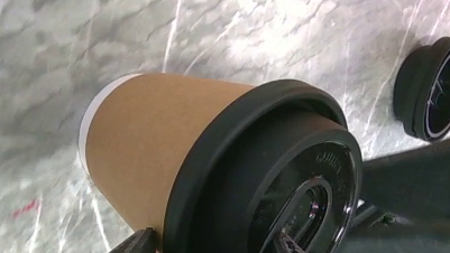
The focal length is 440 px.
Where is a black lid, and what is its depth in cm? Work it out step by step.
Pixel: (434, 76)
Opposite edges: (416, 137), (446, 37)
Size in pixels = sqrt((446 - 416)^2 + (137 - 37)^2) = 104 px
True size ≈ 8.4 cm
Distance = focal length * true size / size in pixels = 440 * 8.4 / 104 = 35.5 cm
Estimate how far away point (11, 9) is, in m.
0.159
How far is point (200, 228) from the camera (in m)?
0.131
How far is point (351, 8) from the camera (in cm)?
29.6
